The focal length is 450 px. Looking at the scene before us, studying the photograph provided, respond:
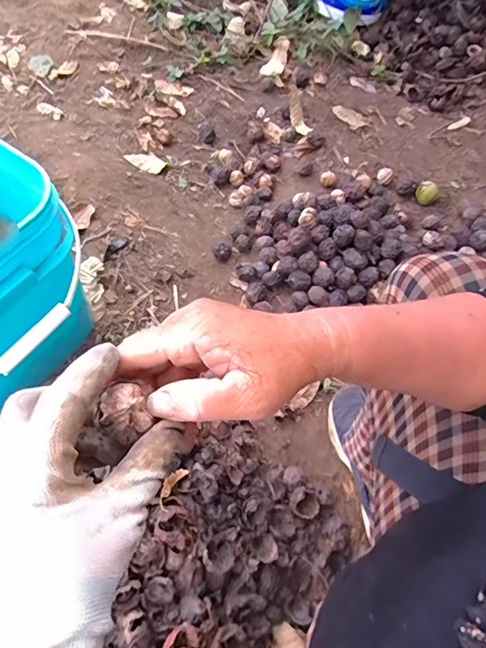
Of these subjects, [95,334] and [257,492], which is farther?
[95,334]

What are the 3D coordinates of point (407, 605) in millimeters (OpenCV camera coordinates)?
(92, 158, 251)

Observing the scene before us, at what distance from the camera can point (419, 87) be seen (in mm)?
1377

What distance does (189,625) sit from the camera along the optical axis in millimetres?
537

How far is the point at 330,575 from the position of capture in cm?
64.3

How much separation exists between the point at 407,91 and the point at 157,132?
0.78 metres

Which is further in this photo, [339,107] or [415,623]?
[339,107]

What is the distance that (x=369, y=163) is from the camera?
1.12 meters

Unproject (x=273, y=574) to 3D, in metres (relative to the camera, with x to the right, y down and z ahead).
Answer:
(0.042, 0.345, 0.616)

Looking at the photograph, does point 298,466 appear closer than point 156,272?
Yes

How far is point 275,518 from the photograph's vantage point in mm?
660

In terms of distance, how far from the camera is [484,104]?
1.36 m

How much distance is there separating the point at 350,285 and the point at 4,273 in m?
0.59

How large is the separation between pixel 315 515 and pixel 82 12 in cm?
166.6

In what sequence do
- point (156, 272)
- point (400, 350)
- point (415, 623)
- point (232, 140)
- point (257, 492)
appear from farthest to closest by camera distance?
point (232, 140) → point (156, 272) → point (257, 492) → point (400, 350) → point (415, 623)

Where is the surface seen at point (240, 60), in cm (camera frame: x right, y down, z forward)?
(-0.8, -80.2, 136.1)

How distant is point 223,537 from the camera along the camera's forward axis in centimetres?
60.7

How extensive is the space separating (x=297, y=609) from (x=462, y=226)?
847 mm

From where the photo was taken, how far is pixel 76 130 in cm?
115.0

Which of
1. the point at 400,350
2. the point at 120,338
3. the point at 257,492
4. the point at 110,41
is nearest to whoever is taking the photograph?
the point at 400,350

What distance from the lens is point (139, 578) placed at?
562 millimetres

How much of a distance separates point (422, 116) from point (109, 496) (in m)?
1.40

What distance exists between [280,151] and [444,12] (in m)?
0.96
